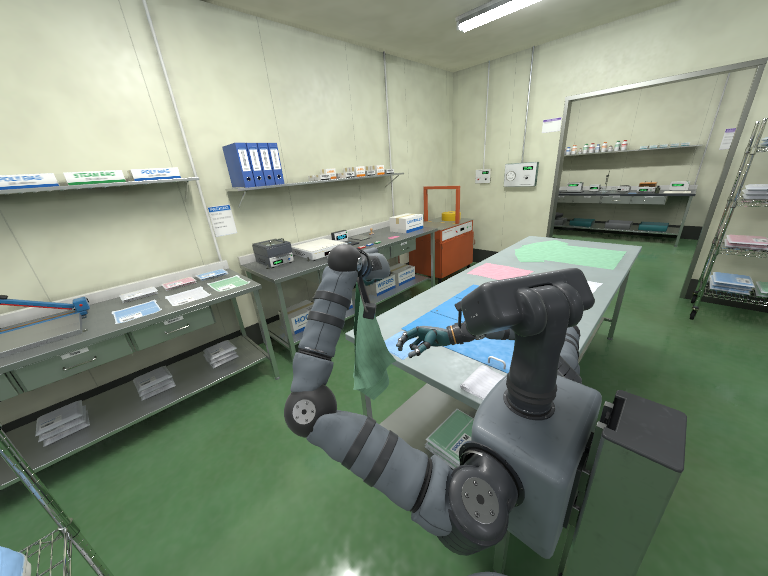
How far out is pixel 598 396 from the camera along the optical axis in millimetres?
510

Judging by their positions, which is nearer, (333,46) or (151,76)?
(151,76)

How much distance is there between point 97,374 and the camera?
2.121m

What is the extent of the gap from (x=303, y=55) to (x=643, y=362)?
3.898 meters

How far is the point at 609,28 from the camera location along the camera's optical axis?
2.962 m

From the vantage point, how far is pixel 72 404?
1.851 meters

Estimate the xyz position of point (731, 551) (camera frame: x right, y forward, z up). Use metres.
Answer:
(1.430, 1.199, -1.084)

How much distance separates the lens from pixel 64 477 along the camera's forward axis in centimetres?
173.4

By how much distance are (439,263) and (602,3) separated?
111.46 inches

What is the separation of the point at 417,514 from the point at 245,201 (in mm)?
2744

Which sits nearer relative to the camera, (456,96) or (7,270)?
(7,270)

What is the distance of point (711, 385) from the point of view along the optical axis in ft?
6.653

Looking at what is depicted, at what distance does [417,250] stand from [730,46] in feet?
11.050

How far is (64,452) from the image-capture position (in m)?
1.657

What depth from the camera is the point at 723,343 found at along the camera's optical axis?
2.441 meters

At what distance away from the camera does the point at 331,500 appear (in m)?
1.501

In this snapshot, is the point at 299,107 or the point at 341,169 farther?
the point at 341,169

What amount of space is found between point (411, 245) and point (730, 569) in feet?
9.348

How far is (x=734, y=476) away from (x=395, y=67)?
4.362 metres

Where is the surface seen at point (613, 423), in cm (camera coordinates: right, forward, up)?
(37.2, 47.2, -22.0)

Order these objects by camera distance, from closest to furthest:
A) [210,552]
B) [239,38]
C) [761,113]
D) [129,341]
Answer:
[210,552], [129,341], [239,38], [761,113]

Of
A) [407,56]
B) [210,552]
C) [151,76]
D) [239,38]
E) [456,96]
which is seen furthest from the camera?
[456,96]

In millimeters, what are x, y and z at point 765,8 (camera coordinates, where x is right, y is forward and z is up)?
(3051, 2330, 2236)
